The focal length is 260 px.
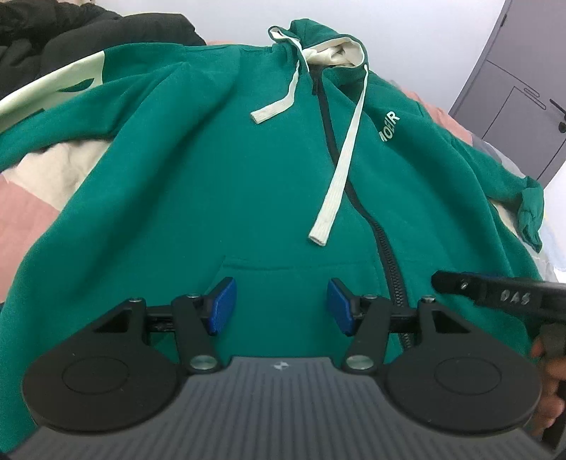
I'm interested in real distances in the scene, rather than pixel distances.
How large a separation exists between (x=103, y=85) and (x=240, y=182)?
0.202 meters

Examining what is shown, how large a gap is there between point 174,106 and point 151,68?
19.7cm

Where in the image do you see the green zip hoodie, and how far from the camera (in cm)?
[219,183], 20.3 cm

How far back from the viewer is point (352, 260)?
188mm

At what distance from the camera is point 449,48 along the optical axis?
1205 mm

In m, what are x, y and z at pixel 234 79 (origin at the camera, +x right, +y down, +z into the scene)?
(-0.067, -0.190, 0.297)

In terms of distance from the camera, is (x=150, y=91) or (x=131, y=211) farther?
(x=150, y=91)

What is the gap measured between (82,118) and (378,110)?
1.267 ft

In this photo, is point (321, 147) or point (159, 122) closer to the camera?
point (159, 122)

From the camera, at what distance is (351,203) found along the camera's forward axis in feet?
0.774

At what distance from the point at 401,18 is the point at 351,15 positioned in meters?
0.321

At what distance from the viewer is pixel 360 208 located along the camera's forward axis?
0.770 ft

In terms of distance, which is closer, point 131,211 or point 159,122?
point 131,211

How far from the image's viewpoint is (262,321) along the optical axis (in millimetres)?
148

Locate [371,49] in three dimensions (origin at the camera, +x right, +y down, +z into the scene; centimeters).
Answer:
(51.0, -108.5, 128.8)

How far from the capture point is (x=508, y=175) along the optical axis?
35.8 cm

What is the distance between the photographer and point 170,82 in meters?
0.191

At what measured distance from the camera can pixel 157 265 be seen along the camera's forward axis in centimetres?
14.8
